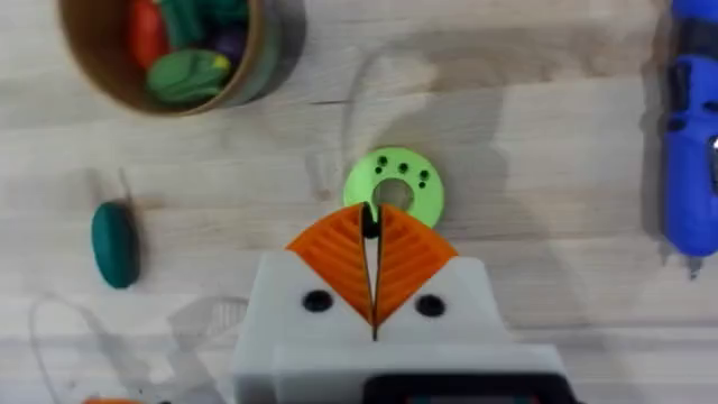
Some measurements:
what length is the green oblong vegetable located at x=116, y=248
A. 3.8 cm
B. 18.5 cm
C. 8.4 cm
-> C
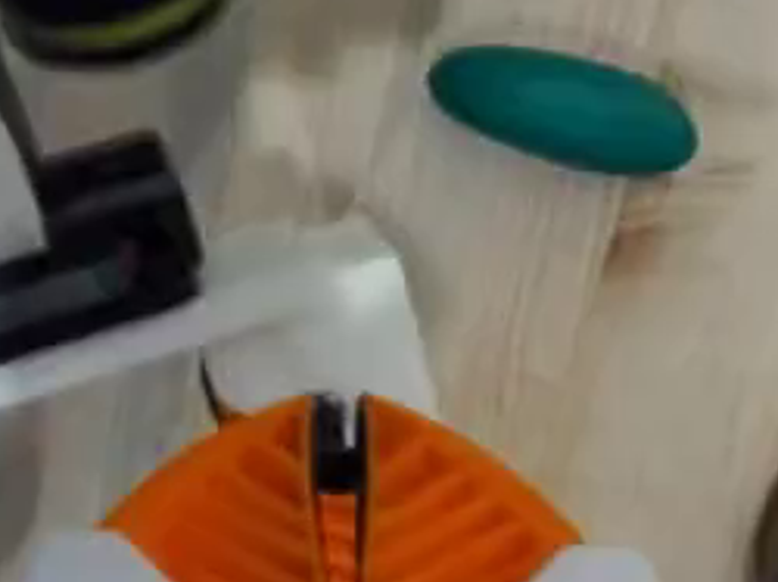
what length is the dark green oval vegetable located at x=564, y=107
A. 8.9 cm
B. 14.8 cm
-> A
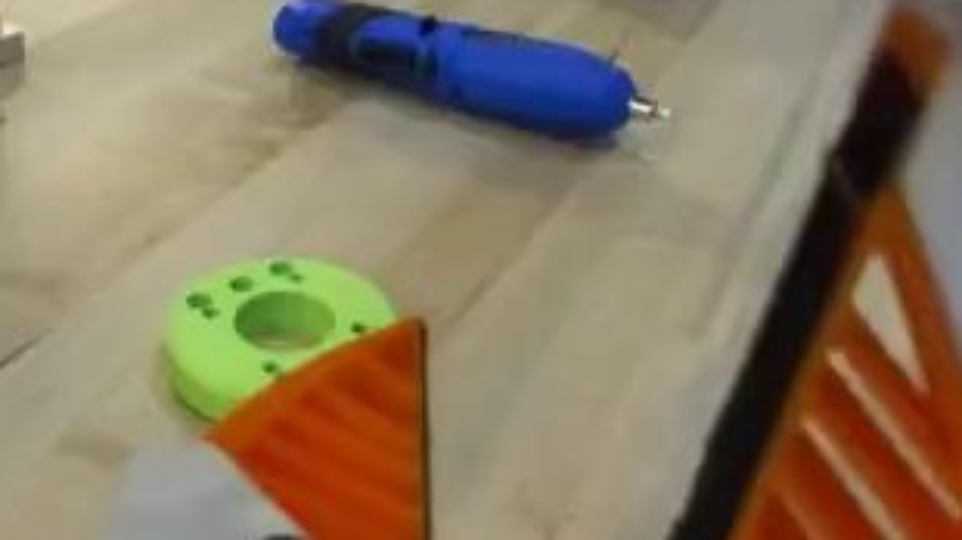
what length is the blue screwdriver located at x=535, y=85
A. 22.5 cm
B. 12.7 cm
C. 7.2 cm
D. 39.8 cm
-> A
